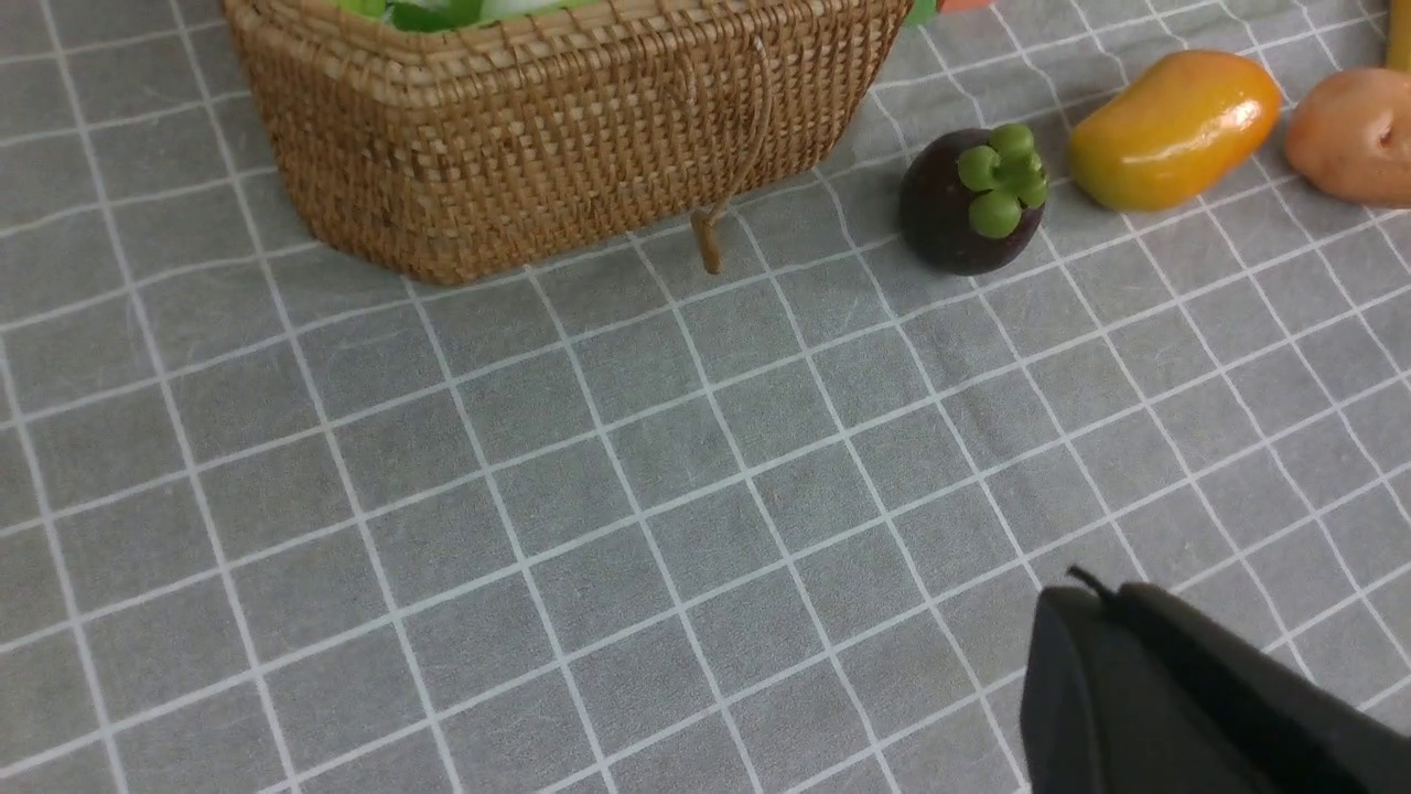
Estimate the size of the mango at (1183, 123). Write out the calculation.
Real size ~ 10.5 cm
Edge pixels: (1091, 198), (1258, 64)
Apparent size = sqrt((1258 - 1091)**2 + (198 - 64)**2) = 214 px
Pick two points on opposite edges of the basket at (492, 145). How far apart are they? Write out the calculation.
Real size ~ 23.3 cm
Edge pixels: (270, 142), (836, 142)
Apparent size = 836 - 270 = 566 px
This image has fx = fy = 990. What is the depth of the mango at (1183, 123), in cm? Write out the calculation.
Depth = focal length * real size / apparent size = 990 * 10.5 / 214 = 48.6 cm
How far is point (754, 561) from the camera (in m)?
0.40
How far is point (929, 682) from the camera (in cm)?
39.7
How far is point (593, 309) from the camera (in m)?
0.42
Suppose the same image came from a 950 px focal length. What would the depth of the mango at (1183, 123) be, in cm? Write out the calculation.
Depth = focal length * real size / apparent size = 950 * 10.5 / 214 = 46.6 cm
